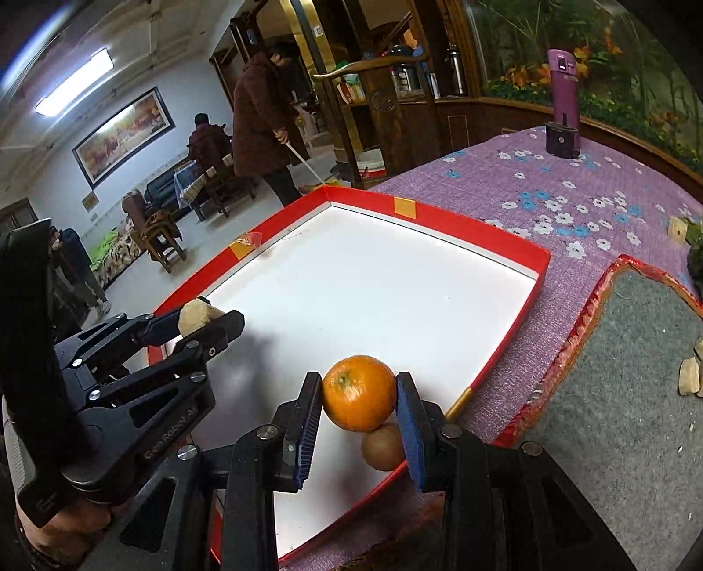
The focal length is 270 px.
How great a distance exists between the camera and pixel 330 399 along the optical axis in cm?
10.6

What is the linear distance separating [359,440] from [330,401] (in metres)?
0.039

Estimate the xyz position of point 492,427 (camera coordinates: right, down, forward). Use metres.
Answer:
(0.075, 0.062, 0.123)

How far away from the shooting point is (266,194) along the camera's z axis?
271.4 centimetres

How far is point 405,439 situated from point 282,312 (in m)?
0.149

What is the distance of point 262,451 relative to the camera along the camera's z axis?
6.8 centimetres

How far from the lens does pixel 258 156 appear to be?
129.8cm

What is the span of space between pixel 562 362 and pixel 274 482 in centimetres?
16.4

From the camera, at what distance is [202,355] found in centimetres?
11.9

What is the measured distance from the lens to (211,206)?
3.116m

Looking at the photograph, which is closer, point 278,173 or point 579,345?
point 579,345

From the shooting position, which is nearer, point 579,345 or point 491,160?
point 579,345

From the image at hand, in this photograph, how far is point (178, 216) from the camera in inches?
128.33

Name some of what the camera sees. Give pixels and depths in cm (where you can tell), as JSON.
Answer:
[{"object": "grey mat", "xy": [615, 395]}, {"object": "brown round fruit", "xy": [382, 448], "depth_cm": 10.6}, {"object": "orange", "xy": [358, 393], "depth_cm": 10.2}]

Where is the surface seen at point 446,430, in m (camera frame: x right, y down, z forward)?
(0.029, 0.037, 0.075)

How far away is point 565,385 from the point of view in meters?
0.118

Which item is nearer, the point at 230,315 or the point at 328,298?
the point at 230,315
